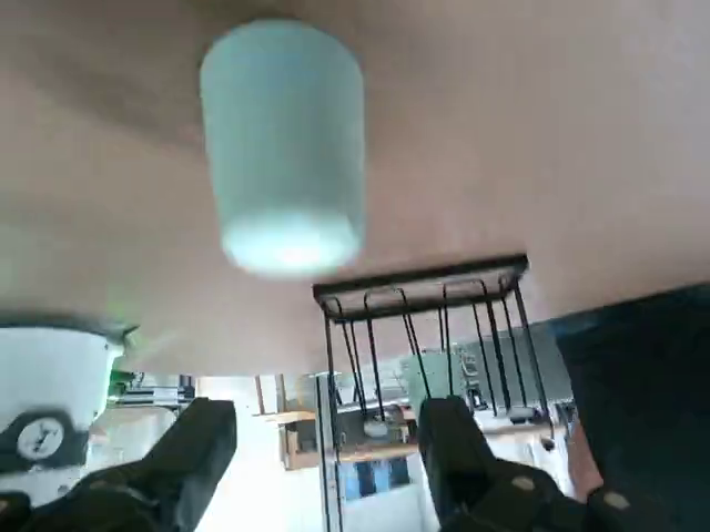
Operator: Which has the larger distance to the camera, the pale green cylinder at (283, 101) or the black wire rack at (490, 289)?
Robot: The black wire rack.
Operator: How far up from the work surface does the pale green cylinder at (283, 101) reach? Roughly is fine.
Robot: 3 inches.
